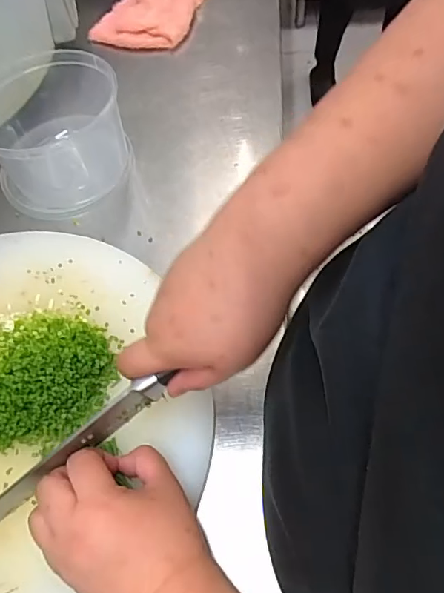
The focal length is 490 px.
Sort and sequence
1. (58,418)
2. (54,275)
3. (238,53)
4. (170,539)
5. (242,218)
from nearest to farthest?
1. (242,218)
2. (170,539)
3. (58,418)
4. (54,275)
5. (238,53)

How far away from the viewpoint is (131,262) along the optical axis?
0.46 meters

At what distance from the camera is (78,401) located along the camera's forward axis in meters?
0.38

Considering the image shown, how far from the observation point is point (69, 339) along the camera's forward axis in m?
0.40

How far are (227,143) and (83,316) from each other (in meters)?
0.26

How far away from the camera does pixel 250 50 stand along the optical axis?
0.64 metres

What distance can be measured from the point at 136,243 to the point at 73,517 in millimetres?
276

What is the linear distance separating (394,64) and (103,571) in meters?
0.33

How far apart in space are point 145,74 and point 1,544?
54.0 centimetres

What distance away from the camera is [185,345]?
282mm

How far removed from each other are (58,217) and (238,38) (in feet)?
1.12

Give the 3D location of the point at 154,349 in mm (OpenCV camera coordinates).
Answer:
(-40, 32, 292)

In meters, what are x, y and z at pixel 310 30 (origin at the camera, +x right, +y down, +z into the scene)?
(0.342, -1.039, 2.014)

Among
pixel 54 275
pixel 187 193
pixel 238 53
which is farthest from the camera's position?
pixel 238 53

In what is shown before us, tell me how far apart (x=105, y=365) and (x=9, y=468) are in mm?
105

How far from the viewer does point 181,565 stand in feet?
0.92

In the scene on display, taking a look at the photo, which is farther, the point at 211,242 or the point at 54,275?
the point at 54,275

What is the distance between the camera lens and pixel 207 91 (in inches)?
23.75

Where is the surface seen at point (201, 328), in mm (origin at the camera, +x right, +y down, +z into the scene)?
(-12, 18, 277)

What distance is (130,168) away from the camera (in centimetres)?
54.9

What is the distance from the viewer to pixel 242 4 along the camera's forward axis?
695 mm

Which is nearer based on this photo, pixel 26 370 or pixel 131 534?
pixel 131 534
